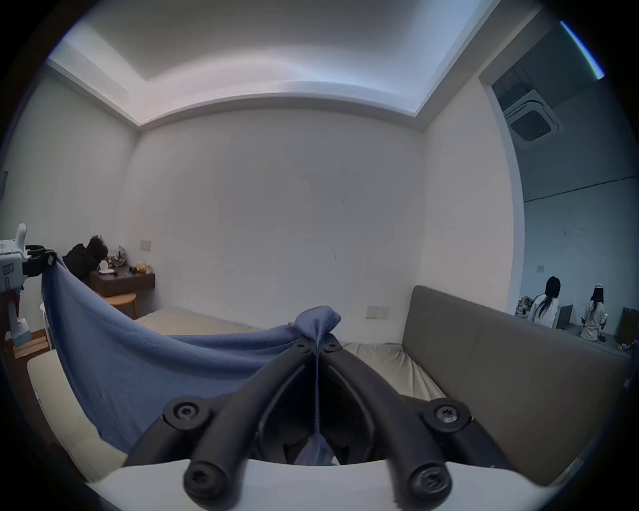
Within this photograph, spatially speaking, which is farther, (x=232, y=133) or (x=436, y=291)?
(x=232, y=133)

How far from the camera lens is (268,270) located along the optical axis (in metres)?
1.34

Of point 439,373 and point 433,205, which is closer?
point 439,373

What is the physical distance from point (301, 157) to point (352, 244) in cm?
77.7

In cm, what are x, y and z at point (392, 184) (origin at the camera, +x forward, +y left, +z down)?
(134.4, -57.1, -55.7)

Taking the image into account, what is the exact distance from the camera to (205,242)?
1331 mm

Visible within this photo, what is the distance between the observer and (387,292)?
135.6 cm

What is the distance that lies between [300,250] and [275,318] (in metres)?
0.55

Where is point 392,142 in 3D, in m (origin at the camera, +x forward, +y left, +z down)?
(1.336, -0.612, -0.954)

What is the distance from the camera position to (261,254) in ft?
4.39

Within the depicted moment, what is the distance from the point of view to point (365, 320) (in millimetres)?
1357

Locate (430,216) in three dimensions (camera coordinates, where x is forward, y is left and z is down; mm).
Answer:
(1254, -841, -297)

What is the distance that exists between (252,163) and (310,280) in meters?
1.01

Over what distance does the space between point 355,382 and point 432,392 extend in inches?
42.78

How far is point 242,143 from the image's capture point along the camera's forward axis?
1313mm

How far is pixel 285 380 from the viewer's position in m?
0.07

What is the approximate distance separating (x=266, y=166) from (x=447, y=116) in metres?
1.45

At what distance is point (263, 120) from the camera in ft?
4.29

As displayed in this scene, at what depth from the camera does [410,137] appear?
1336mm

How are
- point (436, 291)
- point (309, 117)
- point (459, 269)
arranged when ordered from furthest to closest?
point (309, 117) → point (436, 291) → point (459, 269)

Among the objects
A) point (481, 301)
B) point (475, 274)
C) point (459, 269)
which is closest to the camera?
point (481, 301)

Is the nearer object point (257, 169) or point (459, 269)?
point (459, 269)

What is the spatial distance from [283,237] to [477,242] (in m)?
1.23
